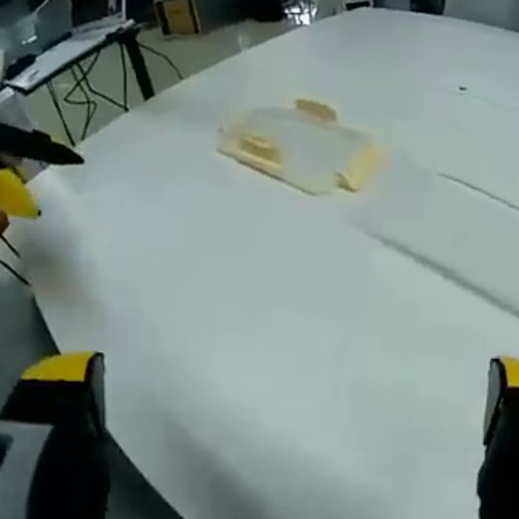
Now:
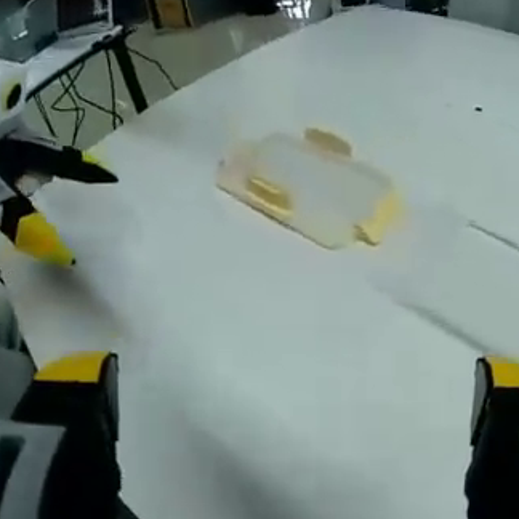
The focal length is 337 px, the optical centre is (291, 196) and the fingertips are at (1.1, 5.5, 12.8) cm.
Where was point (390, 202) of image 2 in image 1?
[369, 156]
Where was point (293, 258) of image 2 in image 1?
[279, 201]
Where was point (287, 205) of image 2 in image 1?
[276, 158]
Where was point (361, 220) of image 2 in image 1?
[343, 171]
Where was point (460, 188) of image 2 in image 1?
[440, 149]
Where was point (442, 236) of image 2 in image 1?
[419, 185]
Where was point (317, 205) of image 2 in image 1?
[303, 159]
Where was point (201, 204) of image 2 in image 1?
[198, 163]
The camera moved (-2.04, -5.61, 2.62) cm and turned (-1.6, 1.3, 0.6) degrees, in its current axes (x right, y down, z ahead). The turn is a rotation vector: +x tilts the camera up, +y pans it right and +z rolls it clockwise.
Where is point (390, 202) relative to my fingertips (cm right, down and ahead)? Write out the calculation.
Same point in image 1: (369, 156)
Lens distortion: small
With the camera's turn undone = (369, 156) rotated by (1.6, -1.3, -0.6) degrees = (361, 146)
Shift in y = 146 - 202 = -56 px
Pixels from centre = 146 - 196 = -50 px
Depth = (focal length * move down - pixels from centre * move ahead) / shift = (337 * (-5.61) - (-50) * 2.62) / (-56) = (-1890.57 - (-131)) / (-56) = -1759.57 / (-56) = 31.4 cm
Right of the camera: about 9.4 cm
Down from the camera: about 0.6 cm
From the fingertips = (right, down, depth) - fingertips = (9.4, 0.6, 31.4) - (1.1, 5.5, 12.8) = (8.3, -4.9, 18.6) cm
Between the fingers? no
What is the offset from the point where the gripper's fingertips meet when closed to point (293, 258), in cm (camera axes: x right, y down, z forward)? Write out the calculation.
Same point in image 1: (279, 201)
Lens distortion: small
With the camera's turn undone = (279, 201) rotated by (1.6, -1.3, -0.6) degrees = (271, 192)
Shift in y = 192 - 258 = -66 px
Pixels from centre = 192 - 196 = -4 px
Depth = (focal length * move down - pixels from centre * move ahead) / shift = (337 * (-5.61) - (-4) * 2.62) / (-66) = (-1890.57 - (-10.48)) / (-66) = -1880.09 / (-66) = 28.5 cm
Right of the camera = (x - centre x) * depth / focal length = (293 - 291) * 28.5 / 337 = 0.2 cm
Down from the camera = (y - centre y) * depth / focal length = (258 - 196) * 28.5 / 337 = 5.2 cm
From the fingertips = (right, down, depth) - fingertips = (0.2, 5.2, 28.5) - (1.1, 5.5, 12.8) = (-0.9, -0.3, 15.7) cm
Between the fingers? no
